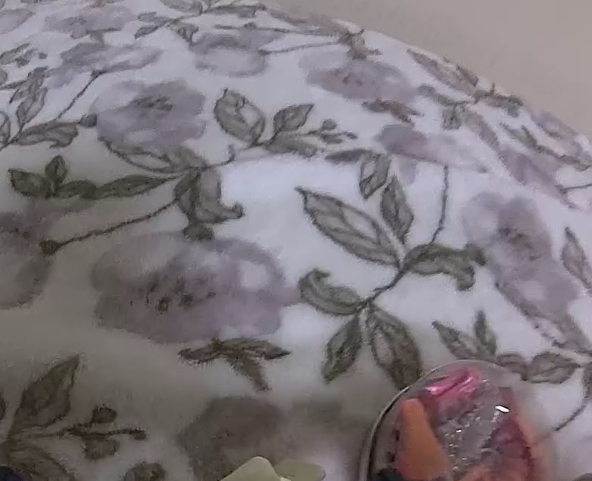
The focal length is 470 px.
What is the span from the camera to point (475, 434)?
13.2cm

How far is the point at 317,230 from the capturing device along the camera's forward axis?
8.03 inches

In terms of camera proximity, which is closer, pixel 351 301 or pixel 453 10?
pixel 351 301

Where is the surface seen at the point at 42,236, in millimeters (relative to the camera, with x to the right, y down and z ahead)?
(-107, -6, 178)

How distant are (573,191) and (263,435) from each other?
25.9 cm

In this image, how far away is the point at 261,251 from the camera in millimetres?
191

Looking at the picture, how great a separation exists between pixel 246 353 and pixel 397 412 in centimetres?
5.8

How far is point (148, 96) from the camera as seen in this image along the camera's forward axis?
0.820 feet

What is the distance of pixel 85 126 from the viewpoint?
0.744ft

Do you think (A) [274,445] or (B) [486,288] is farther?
(B) [486,288]

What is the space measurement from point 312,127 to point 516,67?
21.4 centimetres

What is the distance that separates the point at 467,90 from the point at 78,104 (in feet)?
0.866

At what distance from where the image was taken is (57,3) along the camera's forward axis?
33.8 cm

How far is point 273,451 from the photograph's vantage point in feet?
0.458

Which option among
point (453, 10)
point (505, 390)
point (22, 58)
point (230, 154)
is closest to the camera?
point (505, 390)

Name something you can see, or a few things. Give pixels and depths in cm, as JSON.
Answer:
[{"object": "floral blanket", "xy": [119, 252], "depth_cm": 17.9}]

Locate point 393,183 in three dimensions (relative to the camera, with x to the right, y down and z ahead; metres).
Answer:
(0.050, -0.030, 0.232)

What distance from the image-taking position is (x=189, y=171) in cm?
21.4
